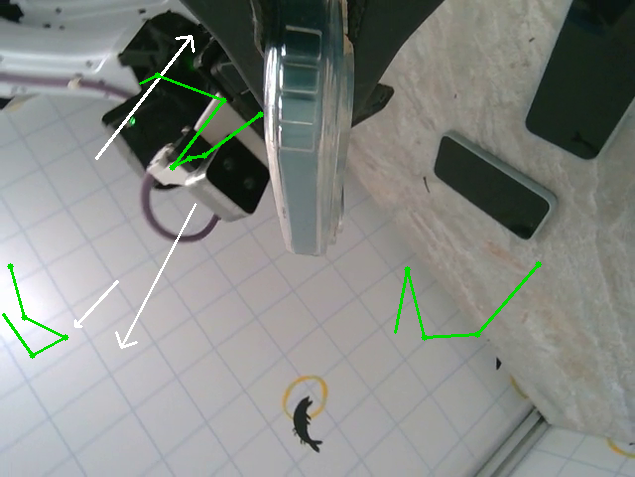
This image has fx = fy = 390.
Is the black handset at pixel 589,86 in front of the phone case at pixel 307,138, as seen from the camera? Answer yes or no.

No.

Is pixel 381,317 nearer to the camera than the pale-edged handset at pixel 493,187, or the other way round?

pale-edged handset at pixel 493,187

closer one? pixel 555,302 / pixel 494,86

pixel 494,86

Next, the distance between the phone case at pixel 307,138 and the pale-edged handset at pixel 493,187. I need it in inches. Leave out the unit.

16.7

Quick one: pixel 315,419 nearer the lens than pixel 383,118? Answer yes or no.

No.

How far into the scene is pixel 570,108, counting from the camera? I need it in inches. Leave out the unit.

12.7

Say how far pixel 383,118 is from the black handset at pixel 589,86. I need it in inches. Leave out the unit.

11.0

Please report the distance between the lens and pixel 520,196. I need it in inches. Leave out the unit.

16.3

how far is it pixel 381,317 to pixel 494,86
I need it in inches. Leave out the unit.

17.6

